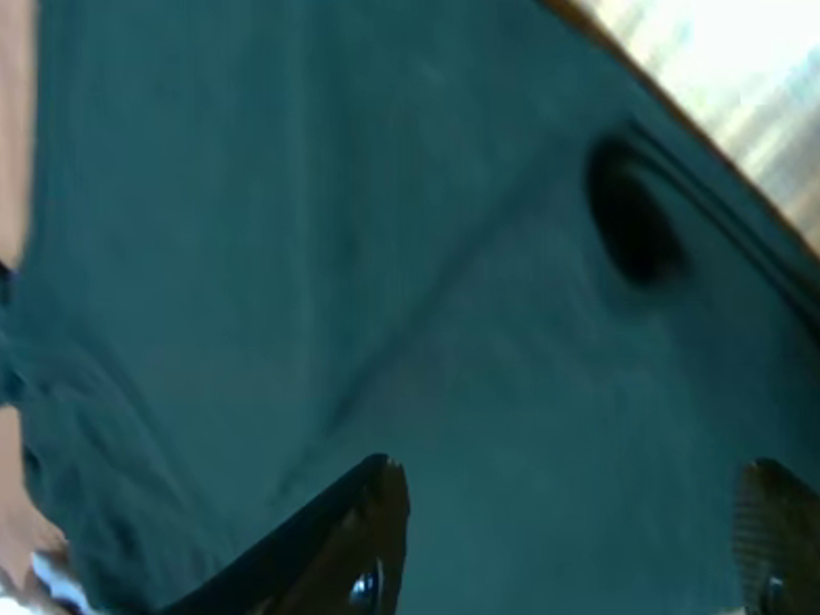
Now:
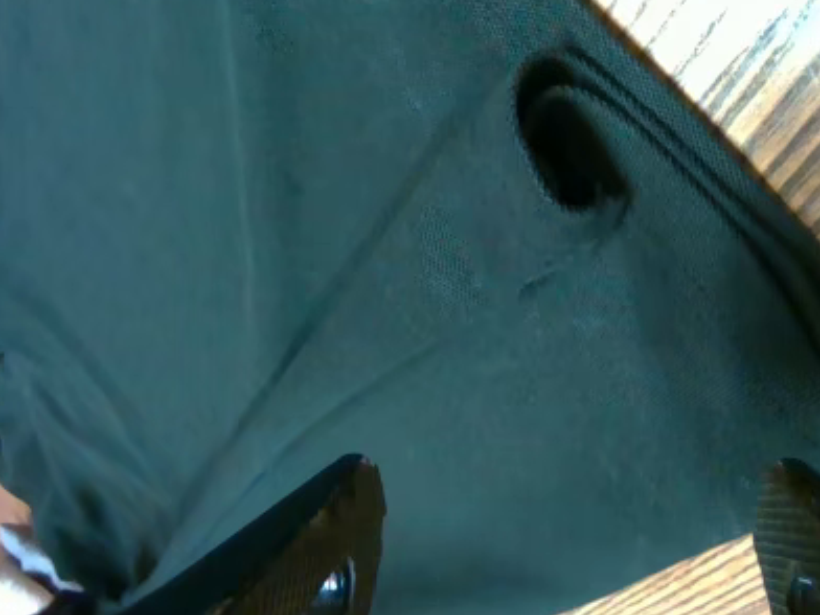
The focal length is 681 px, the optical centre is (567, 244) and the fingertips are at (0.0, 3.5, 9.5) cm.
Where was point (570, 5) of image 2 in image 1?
[629, 87]
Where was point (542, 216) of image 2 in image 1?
[603, 284]
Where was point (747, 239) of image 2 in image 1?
[804, 317]
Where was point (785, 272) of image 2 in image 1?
out of view
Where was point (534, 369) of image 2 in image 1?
[583, 430]
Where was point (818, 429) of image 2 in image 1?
out of view
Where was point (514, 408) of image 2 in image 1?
[561, 467]
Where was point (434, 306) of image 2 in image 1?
[490, 368]
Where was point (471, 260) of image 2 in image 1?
[530, 325]
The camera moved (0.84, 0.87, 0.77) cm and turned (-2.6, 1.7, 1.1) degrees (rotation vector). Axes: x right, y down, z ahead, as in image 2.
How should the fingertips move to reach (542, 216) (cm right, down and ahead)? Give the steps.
Same point in image 1: (603, 284)
Lens distortion: small
With the camera's turn undone = (603, 284) rotated by (2.6, -1.7, -1.1) degrees = (583, 253)
Parallax in x = 583 - 542 = 41 px
Pixels from centre = 583 - 567 = 16 px
Depth = (focal length * move right - pixels from centre * move ahead) / parallax = (681 * 0.84 - 16 * 0.77) / 41 = (572.04 - 12.32) / 41 = 559.72 / 41 = 13.7 cm
Right of the camera = (x - centre x) * depth / focal length = (542 - 567) * 13.7 / 681 = -0.5 cm
Down from the camera = (y - centre y) * depth / focal length = (216 - 244) * 13.7 / 681 = -0.6 cm
Offset = (right, down, depth) - fingertips = (-0.5, -0.6, 13.7) - (0.0, 3.5, 9.5) = (-0.5, -4.1, 4.2) cm
Is that point where the fingertips would close? no
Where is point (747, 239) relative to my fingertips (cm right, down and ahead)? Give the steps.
Same point in image 1: (804, 317)
Lens distortion: small
With the camera's turn undone = (804, 317) rotated by (2.6, -1.7, -1.1) degrees = (782, 281)
Parallax in y = 281 - 239 = 42 px
Pixels from centre = 281 - 244 = 37 px
Depth = (focal length * move down - pixels from centre * move ahead) / parallax = (681 * 0.87 - 37 * 0.77) / 42 = (592.47 - 28.49) / 42 = 563.98 / 42 = 13.4 cm
Right of the camera = (x - centre x) * depth / focal length = (747 - 567) * 13.4 / 681 = 3.5 cm
Down from the camera = (y - centre y) * depth / focal length = (239 - 244) * 13.4 / 681 = -0.1 cm
Offset = (right, down, depth) - fingertips = (3.5, -0.1, 13.4) - (0.0, 3.5, 9.5) = (3.5, -3.6, 3.9) cm
Is that point where the fingertips would close? no
